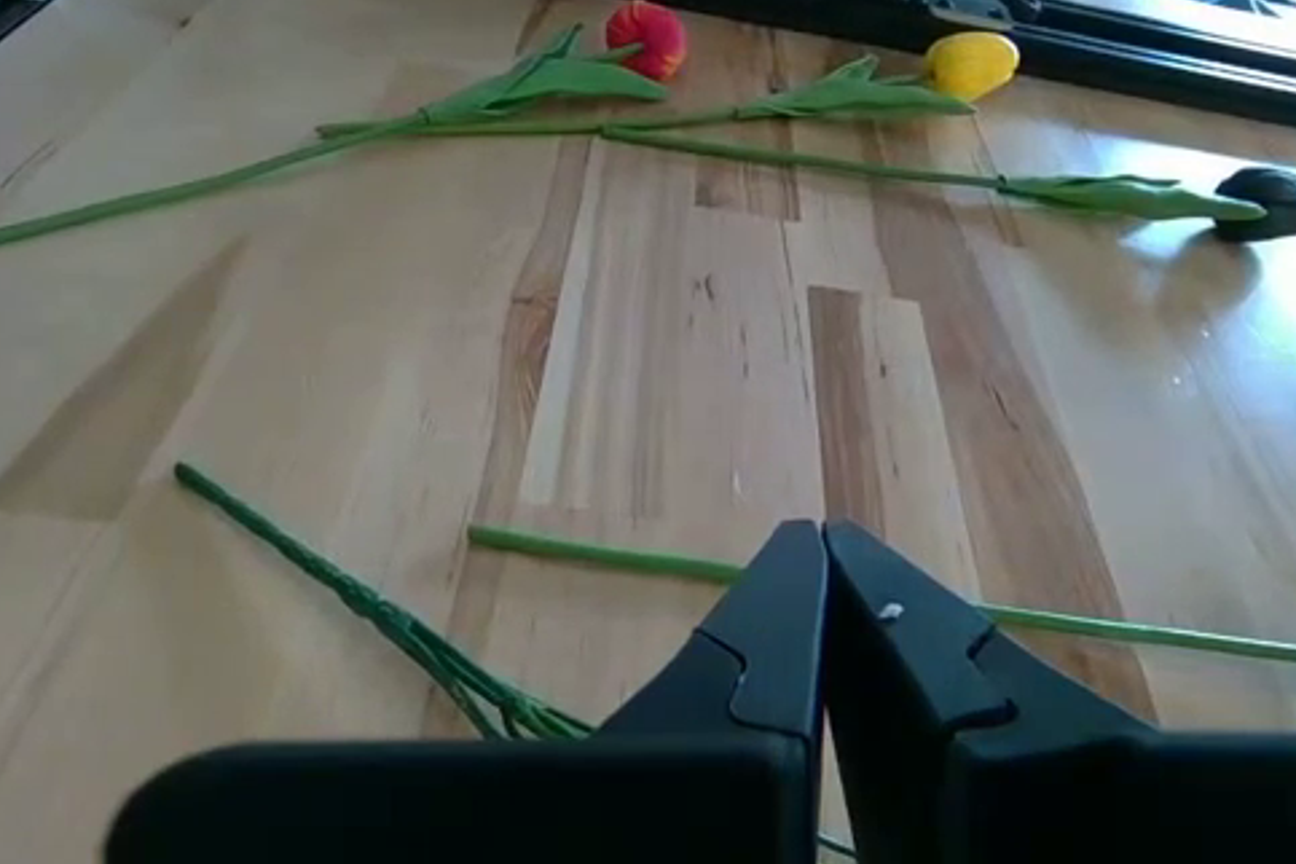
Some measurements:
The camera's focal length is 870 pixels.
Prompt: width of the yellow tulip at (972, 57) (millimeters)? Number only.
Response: 32

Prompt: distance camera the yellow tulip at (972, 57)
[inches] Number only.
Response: 17.3

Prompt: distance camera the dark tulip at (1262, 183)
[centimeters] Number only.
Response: 40.1

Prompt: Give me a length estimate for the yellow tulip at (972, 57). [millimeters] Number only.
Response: 47

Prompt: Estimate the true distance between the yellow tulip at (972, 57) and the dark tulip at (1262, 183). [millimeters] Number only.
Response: 150

